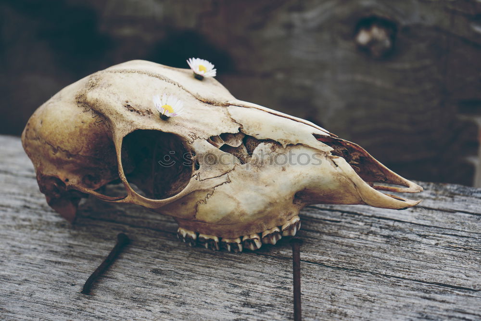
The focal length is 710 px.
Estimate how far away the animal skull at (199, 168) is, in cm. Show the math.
Endpoints: (25, 128), (420, 201)
Actual size ≈ 20.0 cm
Size in the image = √((420 − 25)² + (201 − 128)²) = 402 px
Depth = focal length × actual size ÷ size in the image = 710 × 20.0 ÷ 402 = 35.3 cm
